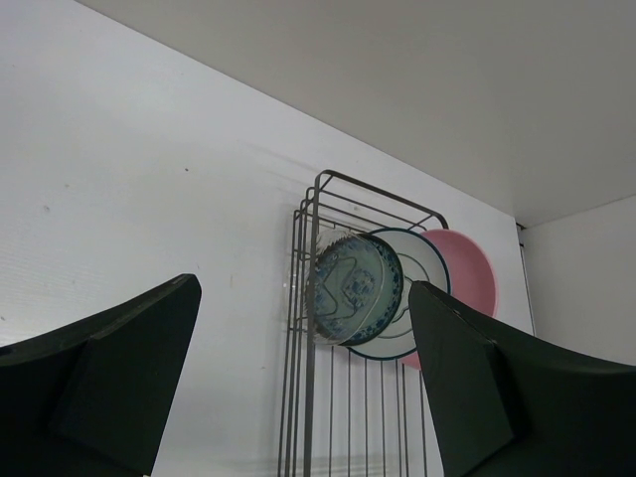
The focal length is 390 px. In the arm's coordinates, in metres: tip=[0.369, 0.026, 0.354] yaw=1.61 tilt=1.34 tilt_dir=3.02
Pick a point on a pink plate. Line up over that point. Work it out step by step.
Pink plate: pixel (473, 280)
Where the gripper would land: (130, 363)
Error right in the image ≈ 0.370 m
Error up in the image ≈ 0.117 m
Image right, in the arm's axes = (cos(yaw), sin(yaw)) = (cos(1.61), sin(1.61)) = (-0.039, 0.999)
Image up, in the arm's axes = (-sin(yaw), cos(yaw)) = (-0.999, -0.039)
Move = error right × image right + error up × image up = 0.370 × (-0.039, 0.999) + 0.117 × (-0.999, -0.039) = (-0.131, 0.365) m
Goal = tip + move = (0.369, 0.026) + (-0.131, 0.365) = (0.238, 0.391) m
Distance to move = √((-0.131)² + 0.365²) = 0.388 m
Lined up already (within 0.02 m)? 0.388 ≥ 0.02, so no
